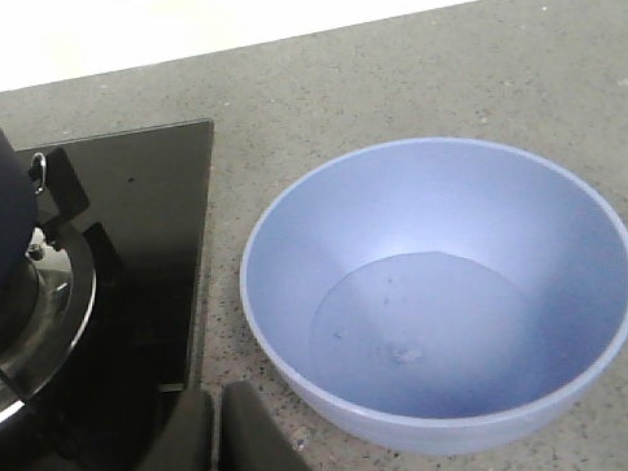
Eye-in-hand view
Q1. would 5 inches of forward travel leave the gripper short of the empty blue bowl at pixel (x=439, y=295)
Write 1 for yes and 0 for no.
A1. 1

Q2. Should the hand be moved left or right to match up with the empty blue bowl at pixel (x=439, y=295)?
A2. Right.

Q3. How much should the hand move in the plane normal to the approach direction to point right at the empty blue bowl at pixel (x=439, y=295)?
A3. Right 4.5 inches, then down 2.3 inches.

